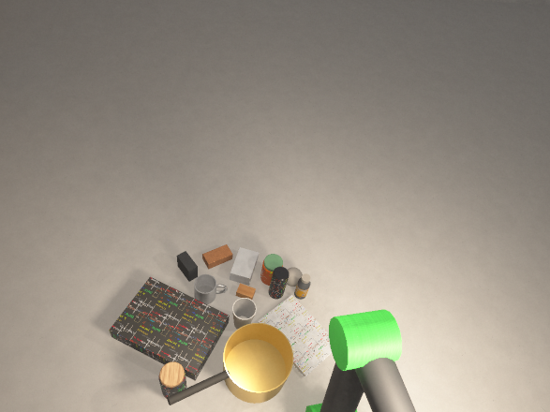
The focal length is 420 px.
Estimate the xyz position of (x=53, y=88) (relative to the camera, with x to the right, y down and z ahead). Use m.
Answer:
(-1.031, -0.547, 1.993)

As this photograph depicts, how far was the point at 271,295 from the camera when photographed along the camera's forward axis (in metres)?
1.433

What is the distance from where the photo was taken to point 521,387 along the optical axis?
4.439ft

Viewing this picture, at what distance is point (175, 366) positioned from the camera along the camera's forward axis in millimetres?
1131

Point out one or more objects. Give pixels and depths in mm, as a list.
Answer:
- cup (244, 312): 1367 mm
- pot (250, 365): 1284 mm
- box (170, 327): 1278 mm

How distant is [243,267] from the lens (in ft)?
4.761

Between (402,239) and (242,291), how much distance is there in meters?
0.694

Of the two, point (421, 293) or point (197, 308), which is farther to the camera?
point (421, 293)

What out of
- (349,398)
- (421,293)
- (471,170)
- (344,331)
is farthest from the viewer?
(471,170)

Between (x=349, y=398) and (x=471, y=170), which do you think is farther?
(x=471, y=170)

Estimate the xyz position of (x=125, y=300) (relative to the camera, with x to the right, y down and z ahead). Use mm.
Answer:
(-486, 306, 1372)

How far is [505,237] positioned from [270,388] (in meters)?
1.184

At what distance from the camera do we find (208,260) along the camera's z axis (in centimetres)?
146.6

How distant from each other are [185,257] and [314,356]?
0.531 meters

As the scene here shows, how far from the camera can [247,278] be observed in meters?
1.431

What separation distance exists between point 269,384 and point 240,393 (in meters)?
0.112

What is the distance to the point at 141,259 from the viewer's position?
58.04 inches

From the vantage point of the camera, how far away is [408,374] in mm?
1333
